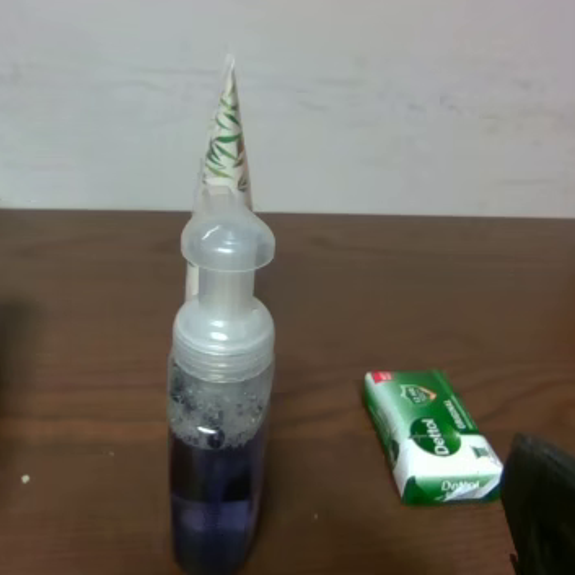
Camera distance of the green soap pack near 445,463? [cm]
About 28.1cm from the camera.
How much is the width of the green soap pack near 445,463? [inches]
It measures about 2.1in.
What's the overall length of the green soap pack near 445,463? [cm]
Around 8.4cm long.
